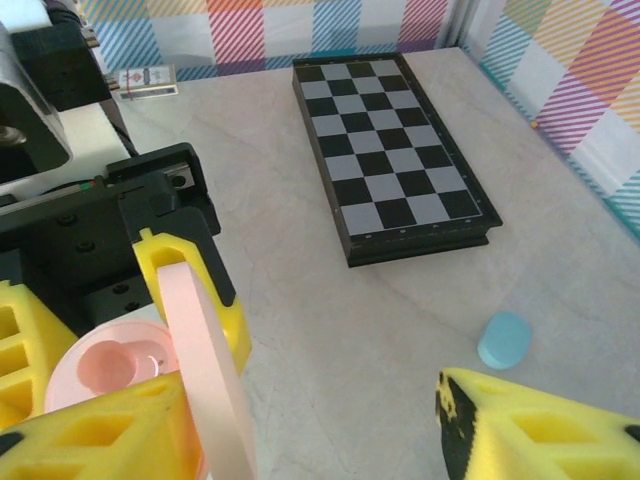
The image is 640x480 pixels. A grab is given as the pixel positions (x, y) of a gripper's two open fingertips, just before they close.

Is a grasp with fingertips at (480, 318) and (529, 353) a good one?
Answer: Yes

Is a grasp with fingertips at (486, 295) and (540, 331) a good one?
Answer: No

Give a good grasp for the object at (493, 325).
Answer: [[470, 326], [528, 361]]

